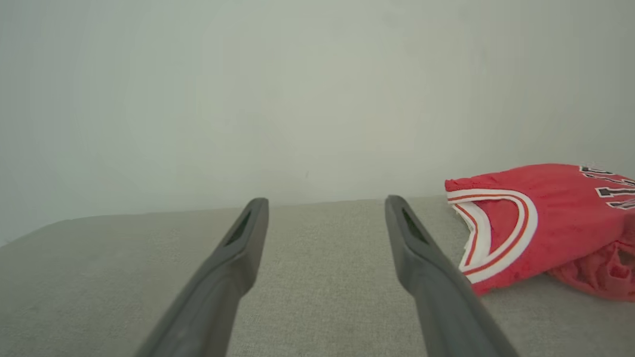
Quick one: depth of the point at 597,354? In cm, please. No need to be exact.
19cm
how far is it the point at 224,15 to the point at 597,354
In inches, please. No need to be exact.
29in
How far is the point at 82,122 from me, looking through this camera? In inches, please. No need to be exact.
29in
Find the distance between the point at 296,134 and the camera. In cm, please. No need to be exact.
65cm
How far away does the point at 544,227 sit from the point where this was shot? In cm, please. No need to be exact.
25cm
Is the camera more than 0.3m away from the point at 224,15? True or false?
true
